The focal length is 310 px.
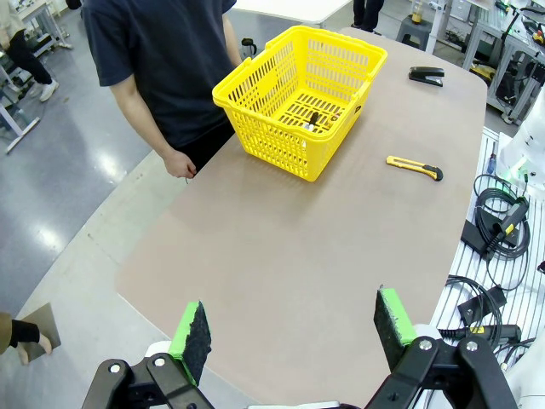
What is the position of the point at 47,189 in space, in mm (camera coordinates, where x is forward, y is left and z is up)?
(1896, 1689, 131)

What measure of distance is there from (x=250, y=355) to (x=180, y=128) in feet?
2.21

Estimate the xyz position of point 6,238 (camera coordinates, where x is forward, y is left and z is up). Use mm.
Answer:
(1697, 1997, -235)

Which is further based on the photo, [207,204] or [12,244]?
[12,244]

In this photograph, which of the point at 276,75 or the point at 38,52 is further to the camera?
the point at 38,52

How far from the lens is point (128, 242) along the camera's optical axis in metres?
1.61

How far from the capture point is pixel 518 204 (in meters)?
0.71

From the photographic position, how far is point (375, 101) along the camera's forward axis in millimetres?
801

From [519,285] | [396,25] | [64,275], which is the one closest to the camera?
[519,285]

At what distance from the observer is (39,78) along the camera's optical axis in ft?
7.84

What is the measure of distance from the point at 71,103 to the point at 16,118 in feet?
2.83

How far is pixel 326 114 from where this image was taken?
0.77 m

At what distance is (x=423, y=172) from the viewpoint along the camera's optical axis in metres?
0.67

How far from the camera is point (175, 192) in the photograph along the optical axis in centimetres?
175.9

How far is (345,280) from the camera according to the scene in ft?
1.83

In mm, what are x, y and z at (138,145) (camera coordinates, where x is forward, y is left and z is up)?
(2035, 946, 441)

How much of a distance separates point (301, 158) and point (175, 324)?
40.0cm

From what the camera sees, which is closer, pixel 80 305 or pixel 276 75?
pixel 276 75

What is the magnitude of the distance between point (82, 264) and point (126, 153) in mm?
850

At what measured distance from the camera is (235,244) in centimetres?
61.1

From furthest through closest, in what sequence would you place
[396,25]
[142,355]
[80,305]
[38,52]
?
[38,52] → [396,25] → [80,305] → [142,355]

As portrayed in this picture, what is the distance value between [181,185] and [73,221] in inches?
31.38

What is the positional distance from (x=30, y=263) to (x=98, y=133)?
1.14 metres
